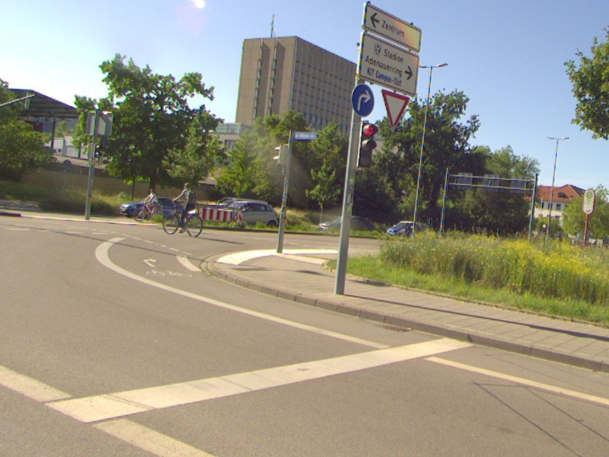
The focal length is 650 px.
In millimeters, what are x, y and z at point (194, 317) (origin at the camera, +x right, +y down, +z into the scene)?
(-1468, 1180, 9236)

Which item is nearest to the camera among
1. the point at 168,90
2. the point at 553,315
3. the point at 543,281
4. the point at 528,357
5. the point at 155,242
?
the point at 528,357

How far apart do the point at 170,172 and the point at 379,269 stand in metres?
34.5

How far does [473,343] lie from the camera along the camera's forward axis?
9324 mm

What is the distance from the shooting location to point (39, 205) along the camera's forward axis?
4145 centimetres

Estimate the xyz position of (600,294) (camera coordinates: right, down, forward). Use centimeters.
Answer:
(607, 131, 1251)

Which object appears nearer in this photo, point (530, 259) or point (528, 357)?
point (528, 357)

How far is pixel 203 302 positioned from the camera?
35.0 ft

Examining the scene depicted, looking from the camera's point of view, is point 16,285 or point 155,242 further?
point 155,242

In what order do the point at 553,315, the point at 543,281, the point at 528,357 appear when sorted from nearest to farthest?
the point at 528,357, the point at 553,315, the point at 543,281

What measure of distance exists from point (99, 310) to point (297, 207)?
63111 millimetres

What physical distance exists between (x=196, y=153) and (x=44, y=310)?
49413 millimetres

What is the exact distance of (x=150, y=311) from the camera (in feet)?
30.5

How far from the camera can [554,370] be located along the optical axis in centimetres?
791

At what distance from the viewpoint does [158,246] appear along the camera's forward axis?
18612 mm

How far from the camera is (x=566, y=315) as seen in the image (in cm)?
1142

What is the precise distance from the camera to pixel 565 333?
9995 millimetres

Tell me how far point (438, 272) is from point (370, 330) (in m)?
5.92

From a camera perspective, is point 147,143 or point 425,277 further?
point 147,143

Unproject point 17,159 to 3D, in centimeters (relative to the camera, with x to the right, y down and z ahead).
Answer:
(-1883, -441, 4725)

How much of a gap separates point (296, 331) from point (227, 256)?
9.38m

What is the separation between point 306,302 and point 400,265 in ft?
16.4

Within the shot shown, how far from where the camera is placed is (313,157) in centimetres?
7956
